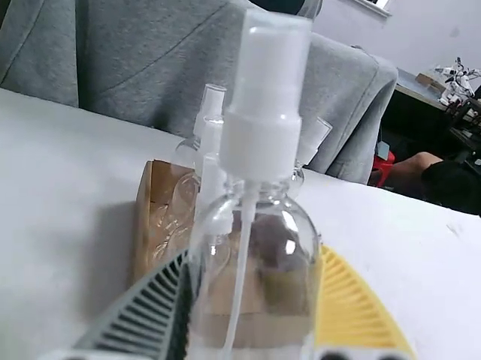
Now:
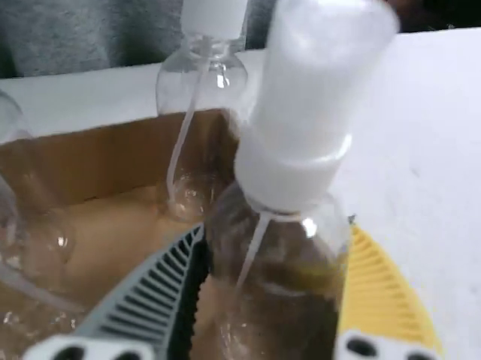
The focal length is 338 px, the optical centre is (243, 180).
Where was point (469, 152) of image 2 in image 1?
[418, 253]
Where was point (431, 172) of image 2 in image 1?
[390, 253]
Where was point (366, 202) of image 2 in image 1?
[346, 253]
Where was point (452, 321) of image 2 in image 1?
hidden
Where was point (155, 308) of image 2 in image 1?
on the gripper
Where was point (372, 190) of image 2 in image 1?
[352, 248]
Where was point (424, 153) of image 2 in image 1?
[390, 242]
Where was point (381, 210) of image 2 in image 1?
[354, 261]
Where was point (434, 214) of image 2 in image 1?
[383, 274]
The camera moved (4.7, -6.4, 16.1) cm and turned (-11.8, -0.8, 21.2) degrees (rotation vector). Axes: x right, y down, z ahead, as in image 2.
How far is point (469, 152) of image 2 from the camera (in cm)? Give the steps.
In image 1: (418, 253)
Lens distortion: small
With the camera's turn undone = (418, 253) rotated by (11.8, 0.8, -21.2) degrees = (425, 115)
Shift in x = 425 - 469 = -44 px
Pixels from centre = 425 - 243 = 182 px
Depth = (focal length * move right - pixels from centre * move ahead) / shift = (338 * 4.7 - 182 * 16.1) / (-44) = (1588.6 - 2930.2) / (-44) = -1341.6 / (-44) = 30.5 cm
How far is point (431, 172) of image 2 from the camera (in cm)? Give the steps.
In image 1: (390, 253)
Lens distortion: small
With the camera's turn undone = (390, 253) rotated by (11.8, 0.8, -21.2) degrees = (398, 126)
Shift in y = 126 - 172 = -46 px
Pixels from centre = 126 - 180 = -54 px
Depth = (focal length * move down - pixels from centre * move ahead) / shift = (338 * (-6.4) - (-54) * 16.1) / (-46) = (-2163.2 - (-869.4)) / (-46) = -1293.8 / (-46) = 28.1 cm
